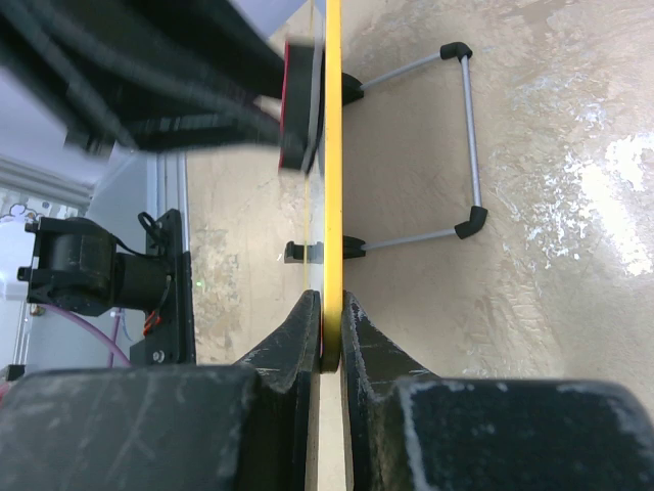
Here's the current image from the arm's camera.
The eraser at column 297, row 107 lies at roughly 15.8 centimetres from the camera.
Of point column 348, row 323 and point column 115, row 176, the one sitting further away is point column 115, row 176.
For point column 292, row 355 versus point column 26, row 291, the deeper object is point column 26, row 291.
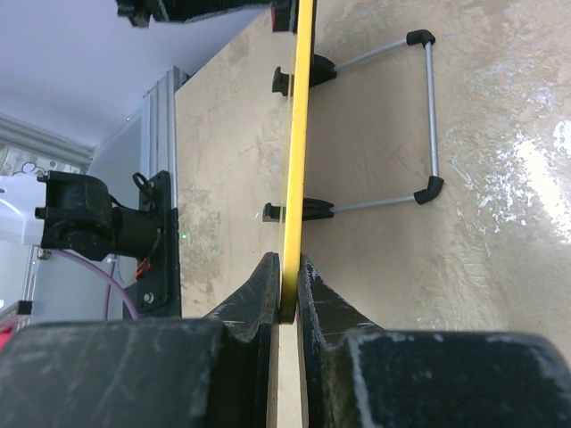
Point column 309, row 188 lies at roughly 35.1 centimetres from the camera.
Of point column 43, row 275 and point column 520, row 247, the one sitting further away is point column 43, row 275.
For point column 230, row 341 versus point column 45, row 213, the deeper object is point column 45, row 213.
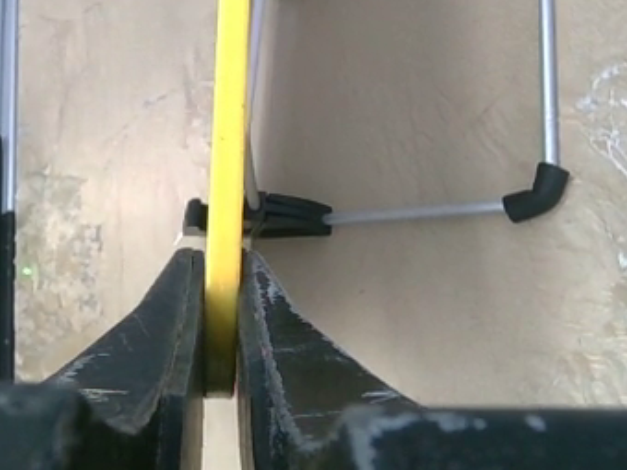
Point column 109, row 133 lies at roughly 42.5 centimetres from the camera.
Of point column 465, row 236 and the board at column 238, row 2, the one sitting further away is point column 465, row 236.
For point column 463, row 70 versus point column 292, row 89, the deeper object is point column 292, row 89.
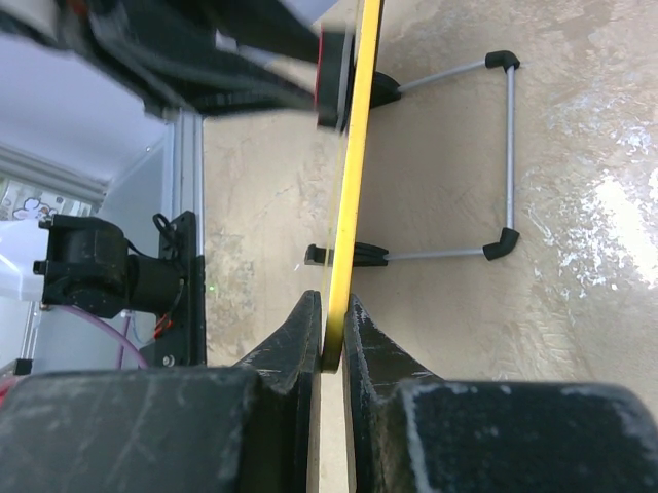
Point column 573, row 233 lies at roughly 24.2 centimetres from the camera.
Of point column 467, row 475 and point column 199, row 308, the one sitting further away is point column 199, row 308.
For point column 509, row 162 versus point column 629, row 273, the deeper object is point column 509, row 162.
